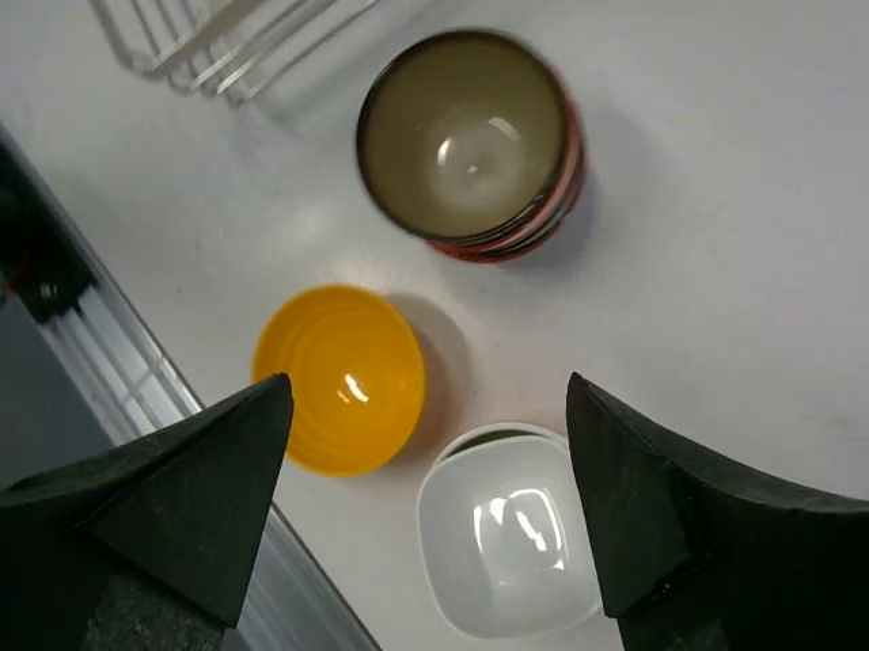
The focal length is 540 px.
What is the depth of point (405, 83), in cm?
29.0
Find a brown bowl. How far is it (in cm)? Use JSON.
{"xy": [463, 129], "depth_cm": 31.7}
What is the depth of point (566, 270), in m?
0.36
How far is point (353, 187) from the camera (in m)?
0.41
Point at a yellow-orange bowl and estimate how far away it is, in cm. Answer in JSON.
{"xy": [345, 346], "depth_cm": 38.1}
